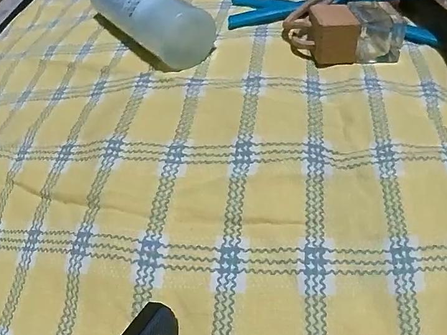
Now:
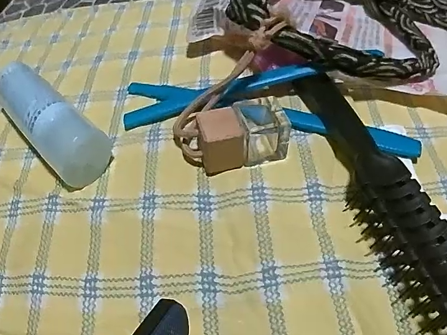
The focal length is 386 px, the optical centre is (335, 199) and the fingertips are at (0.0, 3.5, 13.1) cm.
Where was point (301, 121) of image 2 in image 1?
[413, 32]
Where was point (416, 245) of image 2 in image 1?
out of view
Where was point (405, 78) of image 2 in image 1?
out of view
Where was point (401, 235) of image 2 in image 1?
out of view
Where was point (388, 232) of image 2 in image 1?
out of view
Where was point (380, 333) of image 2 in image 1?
out of view
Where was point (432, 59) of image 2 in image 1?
out of view
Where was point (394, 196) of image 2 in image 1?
out of view
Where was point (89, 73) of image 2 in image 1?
out of view
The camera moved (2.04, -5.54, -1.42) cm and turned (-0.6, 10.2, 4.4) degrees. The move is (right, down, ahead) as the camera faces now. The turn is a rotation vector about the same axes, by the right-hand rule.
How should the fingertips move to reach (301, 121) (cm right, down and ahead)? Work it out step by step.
Same point in image 1: (413, 32)
Lens distortion: too large to triangulate
Depth by eye ≈ 22.6 cm
Right of the camera = (x - centre x) · depth / focal length = (301 - 335) · 22.6 / 386 = -2.0 cm
Down from the camera = (y - centre y) · depth / focal length = (121 - 199) · 22.6 / 386 = -4.6 cm
From the fingertips = (right, down, depth) - fingertips = (-2.0, -4.6, 22.6) - (0.0, 3.5, 13.1) = (-2.0, -8.1, 9.5) cm
Would closing now pinch that exact spot? no
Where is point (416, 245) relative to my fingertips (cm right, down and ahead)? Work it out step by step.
Same point in image 1: out of view, so can't triangulate
Depth by eye ≈ 16.7 cm
Right of the camera = (x - centre x) · depth / focal length = (416 - 335) · 16.7 / 386 = 3.5 cm
Down from the camera = (y - centre y) · depth / focal length = (245 - 199) · 16.7 / 386 = 2.0 cm
From the fingertips = (right, down, depth) - fingertips = (3.5, 2.0, 16.7) - (0.0, 3.5, 13.1) = (3.5, -1.5, 3.6) cm
Would closing now pinch that exact spot? no
